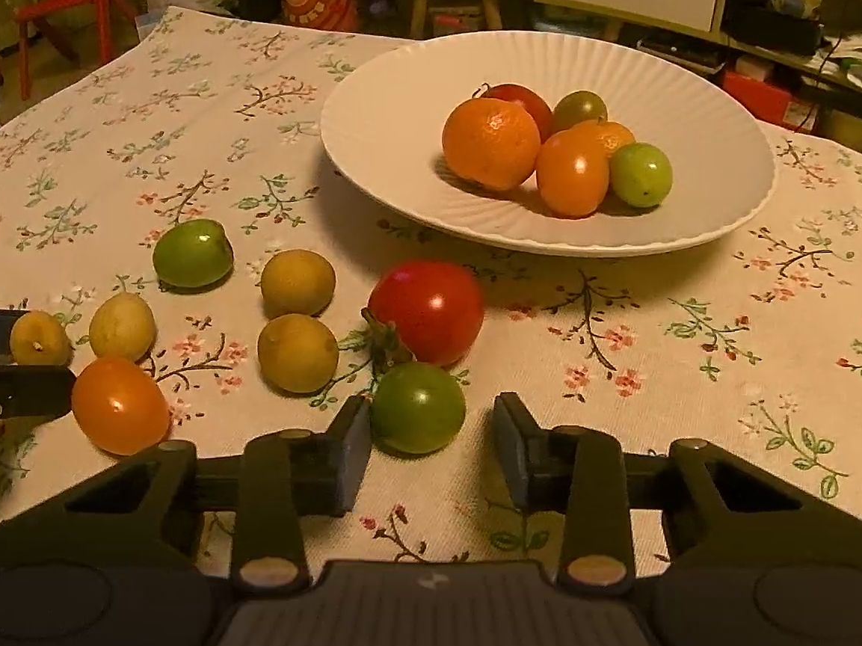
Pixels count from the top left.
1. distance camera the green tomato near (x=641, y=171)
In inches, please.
Looks like 8 in.
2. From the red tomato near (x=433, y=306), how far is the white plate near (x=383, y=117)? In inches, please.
Estimated: 5 in.
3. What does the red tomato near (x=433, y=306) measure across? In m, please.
Looks like 0.03 m.
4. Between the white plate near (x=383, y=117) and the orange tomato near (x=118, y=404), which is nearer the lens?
The orange tomato is the nearer one.
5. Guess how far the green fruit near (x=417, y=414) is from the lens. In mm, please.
Around 151 mm.
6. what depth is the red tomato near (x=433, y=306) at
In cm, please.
It's 17 cm away.
